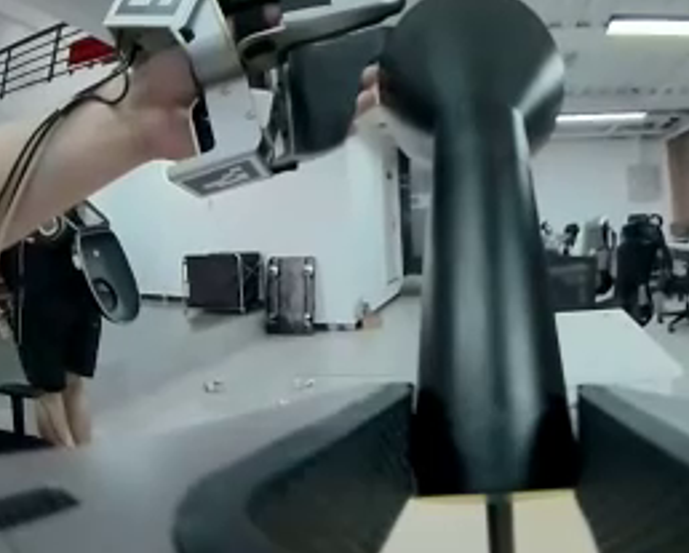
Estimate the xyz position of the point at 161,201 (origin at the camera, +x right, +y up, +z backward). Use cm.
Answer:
(-235.8, 86.9, -528.7)

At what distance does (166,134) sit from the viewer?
0.241 m

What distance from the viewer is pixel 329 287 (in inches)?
188.14

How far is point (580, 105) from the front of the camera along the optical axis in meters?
3.709

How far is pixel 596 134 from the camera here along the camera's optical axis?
12.736 ft

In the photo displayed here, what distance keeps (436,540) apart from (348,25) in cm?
61.1

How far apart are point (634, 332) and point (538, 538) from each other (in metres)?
1.059

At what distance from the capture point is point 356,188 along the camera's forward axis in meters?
4.872

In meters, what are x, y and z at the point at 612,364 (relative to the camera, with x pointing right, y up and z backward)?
(0.739, -0.288, -0.994)

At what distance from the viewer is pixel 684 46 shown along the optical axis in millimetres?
2306

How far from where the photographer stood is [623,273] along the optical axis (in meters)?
2.395

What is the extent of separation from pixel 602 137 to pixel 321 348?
3943 mm

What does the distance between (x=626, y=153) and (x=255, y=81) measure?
16.587 feet

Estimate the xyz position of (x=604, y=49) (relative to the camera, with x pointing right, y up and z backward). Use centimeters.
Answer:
(220.9, 200.8, -267.6)

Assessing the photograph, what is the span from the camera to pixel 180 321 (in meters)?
4.878

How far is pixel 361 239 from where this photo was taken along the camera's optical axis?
502.7 cm

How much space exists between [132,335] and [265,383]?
2.000 m
